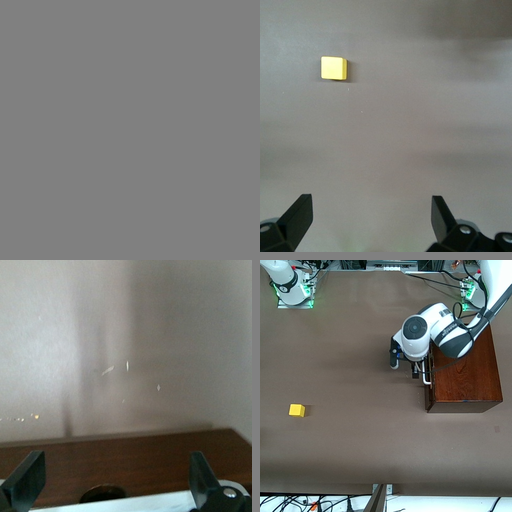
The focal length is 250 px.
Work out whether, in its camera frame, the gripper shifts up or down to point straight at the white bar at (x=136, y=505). Needs to go down.
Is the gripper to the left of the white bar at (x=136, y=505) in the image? Yes
